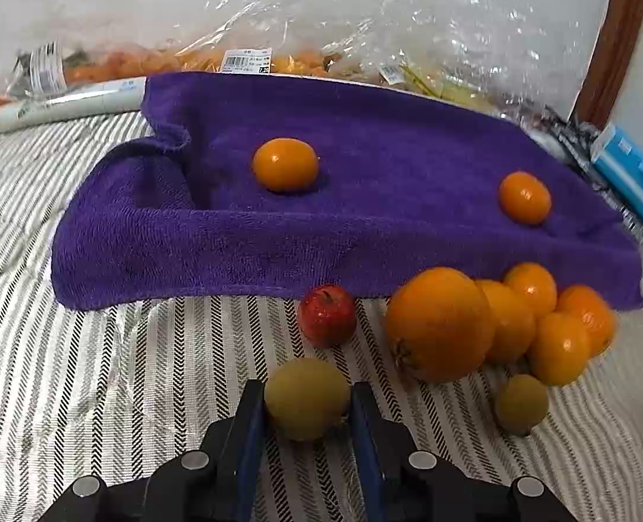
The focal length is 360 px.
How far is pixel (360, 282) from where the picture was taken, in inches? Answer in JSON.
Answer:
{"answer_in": 6.2}
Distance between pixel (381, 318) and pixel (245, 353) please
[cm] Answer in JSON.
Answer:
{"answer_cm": 6.2}
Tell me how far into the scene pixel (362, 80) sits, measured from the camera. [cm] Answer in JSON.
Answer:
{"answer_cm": 34.5}
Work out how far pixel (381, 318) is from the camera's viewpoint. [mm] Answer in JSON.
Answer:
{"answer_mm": 159}
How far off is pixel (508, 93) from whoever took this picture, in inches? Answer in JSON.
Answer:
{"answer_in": 13.9}
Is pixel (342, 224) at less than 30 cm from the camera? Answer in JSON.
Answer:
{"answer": true}
